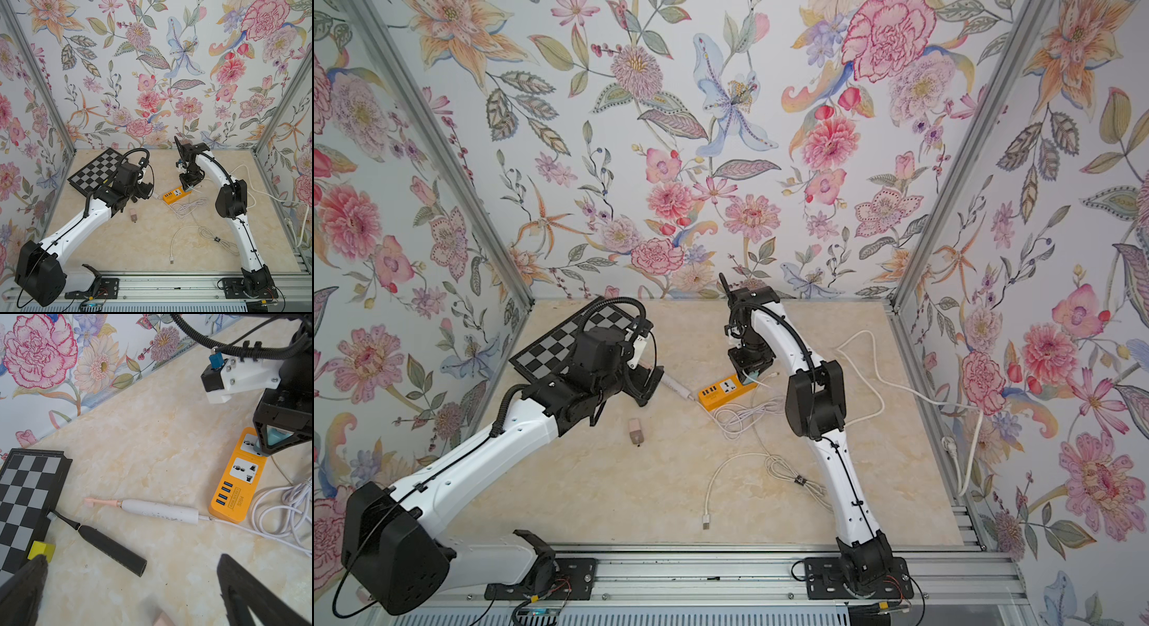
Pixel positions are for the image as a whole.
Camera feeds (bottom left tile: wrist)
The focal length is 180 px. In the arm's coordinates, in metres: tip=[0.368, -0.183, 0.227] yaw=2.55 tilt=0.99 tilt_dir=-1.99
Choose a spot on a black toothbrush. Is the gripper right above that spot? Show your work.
Black toothbrush: at (110, 548)
Where the gripper would land: (166, 567)
Error right in the picture ~ -0.089 m
Error up in the picture ~ 0.027 m
Picture right, in the arm's axes = (cos(yaw), sin(yaw)) = (cos(2.55), sin(2.55)) = (-0.830, 0.558)
Picture up, in the arm's axes = (-sin(yaw), cos(yaw)) = (-0.558, -0.830)
Move = error right * picture right + error up * picture up = -0.089 * (-0.830, 0.558) + 0.027 * (-0.558, -0.830) = (0.059, -0.072) m
New position = tip + move = (0.368, -0.183) + (0.059, -0.072) = (0.427, -0.255) m
Distance to move = sqrt(0.059**2 + (-0.072)**2) = 0.093 m
Lined up (within 0.02 m)? 0.093 >= 0.02, so no
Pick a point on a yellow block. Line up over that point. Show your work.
Yellow block: at (40, 548)
Where the gripper would land: (166, 567)
Error right in the picture ~ -0.216 m
Error up in the picture ~ 0.028 m
Picture right, in the arm's axes = (cos(yaw), sin(yaw)) = (cos(2.55), sin(2.55)) = (-0.830, 0.558)
Picture up, in the arm's axes = (-sin(yaw), cos(yaw)) = (-0.558, -0.830)
Move = error right * picture right + error up * picture up = -0.216 * (-0.830, 0.558) + 0.028 * (-0.558, -0.830) = (0.164, -0.144) m
New position = tip + move = (0.368, -0.183) + (0.164, -0.144) = (0.532, -0.327) m
Distance to move = sqrt(0.164**2 + (-0.144)**2) = 0.218 m
Lined up before moving (within 0.02 m)? 0.218 >= 0.02, so no
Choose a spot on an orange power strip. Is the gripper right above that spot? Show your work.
Orange power strip: at (237, 478)
Where the gripper would land: (166, 567)
Error right in the picture ~ 0.125 m
Error up in the picture ~ 0.118 m
Picture right, in the arm's axes = (cos(yaw), sin(yaw)) = (cos(2.55), sin(2.55)) = (-0.830, 0.558)
Picture up, in the arm's axes = (-sin(yaw), cos(yaw)) = (-0.558, -0.830)
Move = error right * picture right + error up * picture up = 0.125 * (-0.830, 0.558) + 0.118 * (-0.558, -0.830) = (-0.170, -0.028) m
New position = tip + move = (0.368, -0.183) + (-0.170, -0.028) = (0.198, -0.211) m
Distance to move = sqrt((-0.170)**2 + (-0.028)**2) = 0.172 m
Lined up (within 0.02 m)? 0.172 >= 0.02, so no
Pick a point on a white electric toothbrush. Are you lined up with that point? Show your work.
White electric toothbrush: at (158, 512)
Where the gripper would land: (166, 567)
Error right in the picture ~ -0.006 m
Error up in the picture ~ 0.079 m
Picture right, in the arm's axes = (cos(yaw), sin(yaw)) = (cos(2.55), sin(2.55)) = (-0.830, 0.558)
Picture up, in the arm's axes = (-sin(yaw), cos(yaw)) = (-0.558, -0.830)
Move = error right * picture right + error up * picture up = -0.006 * (-0.830, 0.558) + 0.079 * (-0.558, -0.830) = (-0.039, -0.069) m
New position = tip + move = (0.368, -0.183) + (-0.039, -0.069) = (0.329, -0.252) m
Distance to move = sqrt((-0.039)**2 + (-0.069)**2) = 0.079 m
Lined up (within 0.02 m)? 0.079 >= 0.02, so no
